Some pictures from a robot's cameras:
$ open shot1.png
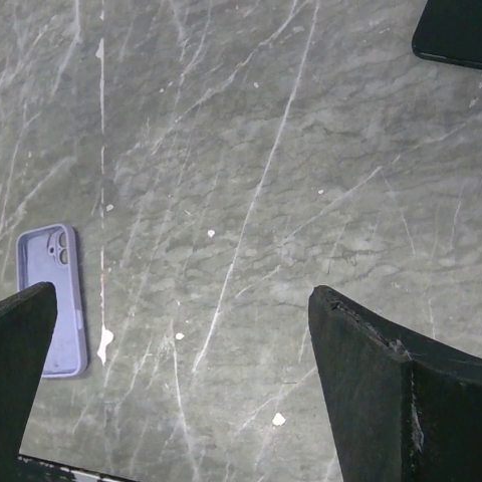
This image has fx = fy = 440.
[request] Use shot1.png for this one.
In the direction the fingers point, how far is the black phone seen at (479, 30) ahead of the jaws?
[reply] 21.7 cm.
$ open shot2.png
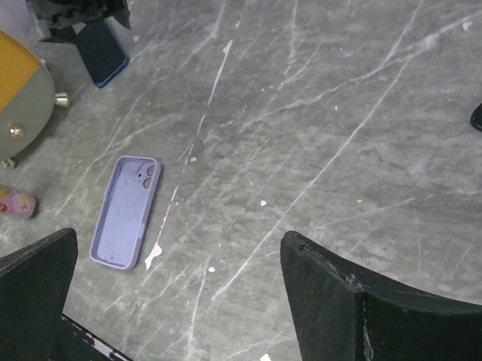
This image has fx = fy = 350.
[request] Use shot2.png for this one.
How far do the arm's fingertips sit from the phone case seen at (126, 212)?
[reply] 34.3 cm.
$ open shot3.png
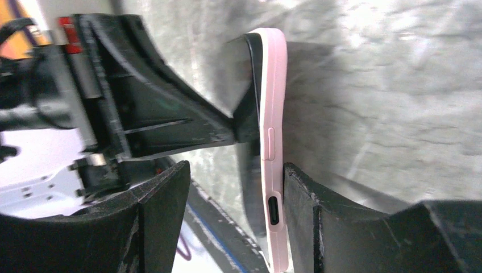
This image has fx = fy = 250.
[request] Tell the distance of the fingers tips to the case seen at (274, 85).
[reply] 5.4 cm.
